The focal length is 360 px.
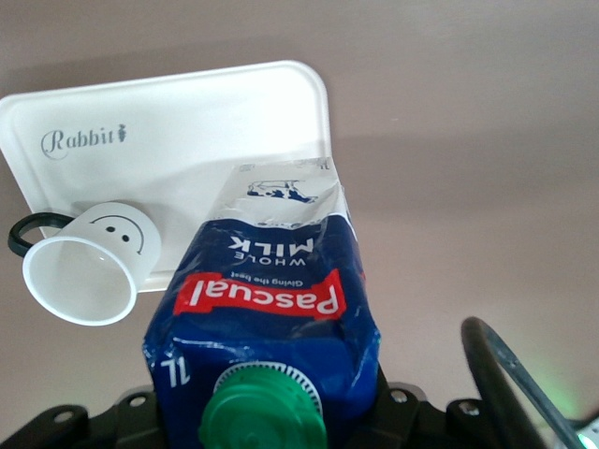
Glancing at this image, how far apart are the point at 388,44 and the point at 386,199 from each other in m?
0.15

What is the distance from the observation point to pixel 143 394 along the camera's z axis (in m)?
0.11

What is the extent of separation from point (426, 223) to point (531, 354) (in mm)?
260

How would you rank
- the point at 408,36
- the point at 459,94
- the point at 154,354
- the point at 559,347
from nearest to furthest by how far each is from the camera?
the point at 154,354 → the point at 408,36 → the point at 459,94 → the point at 559,347

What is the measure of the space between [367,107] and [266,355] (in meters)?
0.28

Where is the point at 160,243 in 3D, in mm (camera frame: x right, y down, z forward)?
(-151, 19, 386)

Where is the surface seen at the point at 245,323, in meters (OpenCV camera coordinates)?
(-0.017, 0.029, 0.110)

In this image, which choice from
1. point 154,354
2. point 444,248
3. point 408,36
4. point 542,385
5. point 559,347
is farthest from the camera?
point 542,385

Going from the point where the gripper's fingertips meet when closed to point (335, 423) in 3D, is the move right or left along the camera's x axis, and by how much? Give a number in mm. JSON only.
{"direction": "right", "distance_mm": 21}

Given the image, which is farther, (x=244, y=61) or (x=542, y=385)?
(x=542, y=385)

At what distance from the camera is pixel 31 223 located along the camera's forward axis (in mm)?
347

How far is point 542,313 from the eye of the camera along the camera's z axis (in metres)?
0.45

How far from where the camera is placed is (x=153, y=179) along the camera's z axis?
1.190 ft

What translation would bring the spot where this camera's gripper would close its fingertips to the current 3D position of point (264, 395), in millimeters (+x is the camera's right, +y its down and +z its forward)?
(1, -15, -68)

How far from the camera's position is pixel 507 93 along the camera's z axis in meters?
0.33

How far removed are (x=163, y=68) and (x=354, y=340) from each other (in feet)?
1.01

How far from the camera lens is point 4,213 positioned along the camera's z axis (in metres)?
0.38

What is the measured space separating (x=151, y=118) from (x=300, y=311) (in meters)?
0.29

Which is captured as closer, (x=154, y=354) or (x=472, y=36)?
(x=154, y=354)

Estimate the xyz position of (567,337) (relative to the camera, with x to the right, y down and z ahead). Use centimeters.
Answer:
(34.5, 14.4, 46.5)

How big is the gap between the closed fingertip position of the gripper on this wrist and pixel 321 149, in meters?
0.23

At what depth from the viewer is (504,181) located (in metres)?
0.37

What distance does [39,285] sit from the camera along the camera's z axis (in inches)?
12.62

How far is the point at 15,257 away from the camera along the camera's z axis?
1.332 ft

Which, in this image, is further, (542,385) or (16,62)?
(542,385)

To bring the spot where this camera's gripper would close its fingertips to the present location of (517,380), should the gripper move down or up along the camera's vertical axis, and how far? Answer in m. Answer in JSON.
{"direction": "down", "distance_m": 0.039}

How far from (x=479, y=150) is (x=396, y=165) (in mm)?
82
